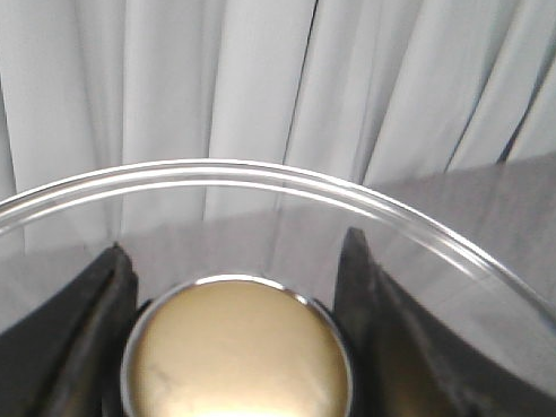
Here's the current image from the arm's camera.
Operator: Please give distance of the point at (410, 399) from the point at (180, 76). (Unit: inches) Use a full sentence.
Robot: The point at (410, 399) and the point at (180, 76) sit about 18.4 inches from each other.
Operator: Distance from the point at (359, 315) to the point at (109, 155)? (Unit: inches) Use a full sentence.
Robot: The vector from the point at (109, 155) to the point at (359, 315) has a length of 18.1 inches.
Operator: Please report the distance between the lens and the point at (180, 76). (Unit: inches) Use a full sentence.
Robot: In this image, the depth of the point at (180, 76) is roughly 20.2 inches.
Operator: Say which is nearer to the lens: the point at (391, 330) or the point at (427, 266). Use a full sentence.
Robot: Between the point at (391, 330) and the point at (427, 266), the one that comes first in depth is the point at (391, 330).
